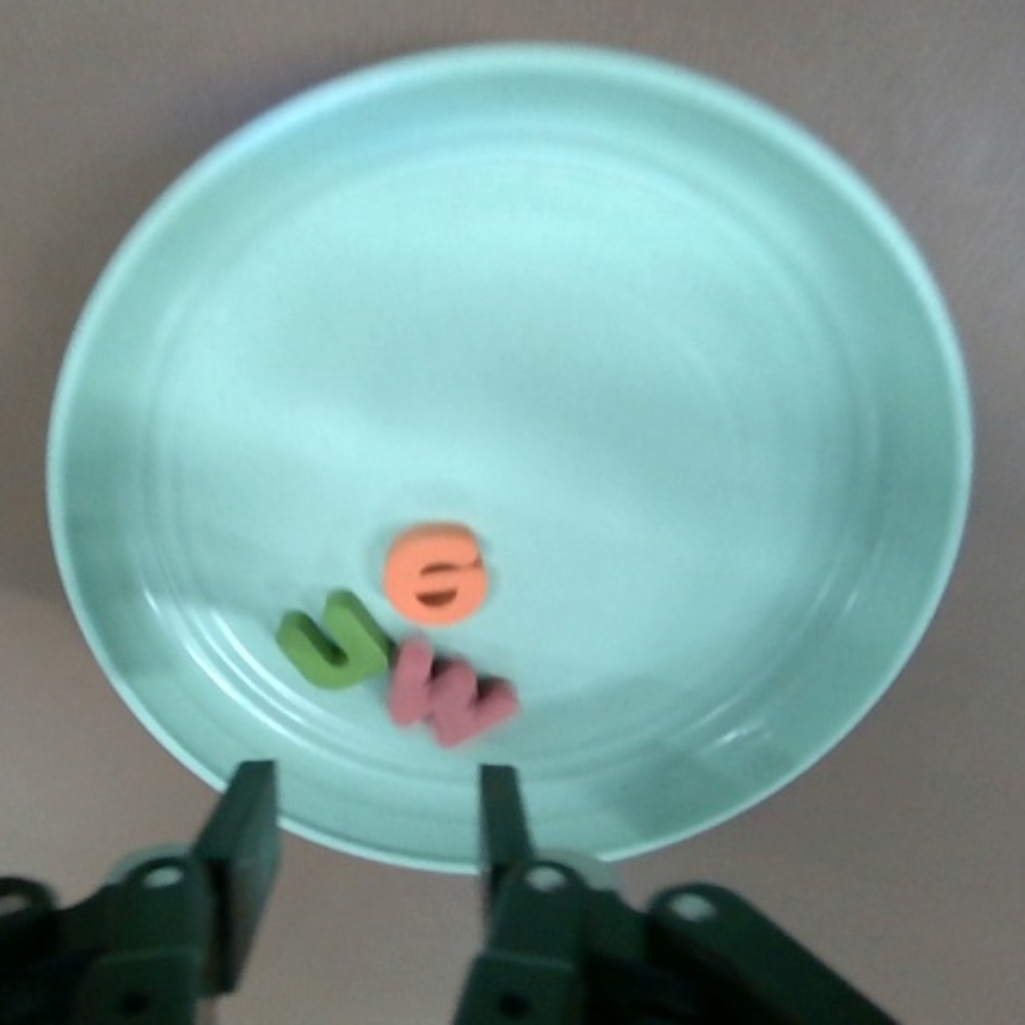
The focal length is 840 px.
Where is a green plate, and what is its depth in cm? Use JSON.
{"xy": [552, 299], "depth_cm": 18.0}
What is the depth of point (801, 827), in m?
0.255
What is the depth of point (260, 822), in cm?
14.8
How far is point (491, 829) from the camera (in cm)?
13.2
